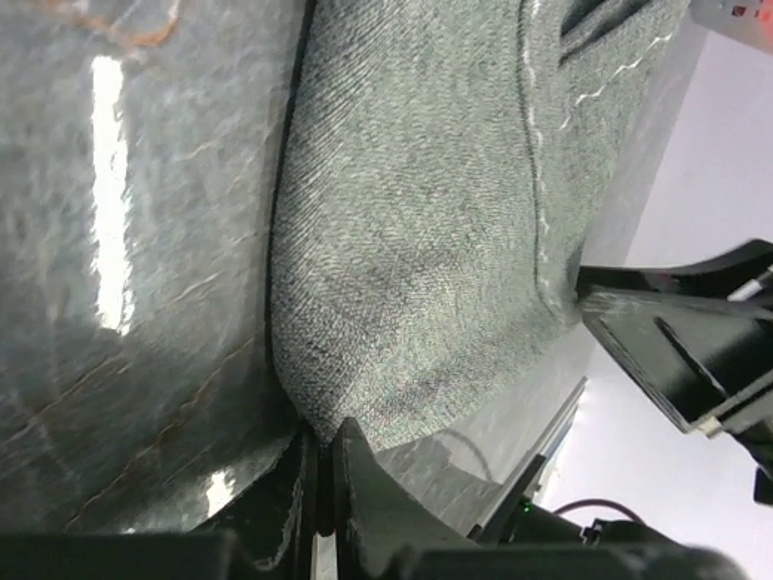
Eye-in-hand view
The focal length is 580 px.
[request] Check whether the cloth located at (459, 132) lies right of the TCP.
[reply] yes
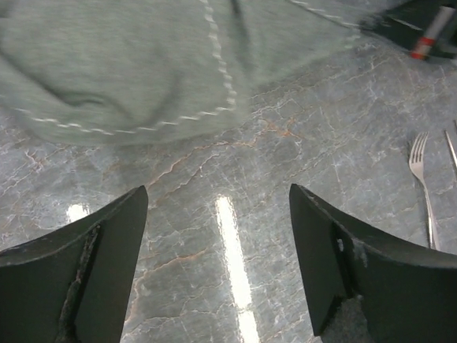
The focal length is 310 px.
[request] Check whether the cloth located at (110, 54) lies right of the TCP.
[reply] no
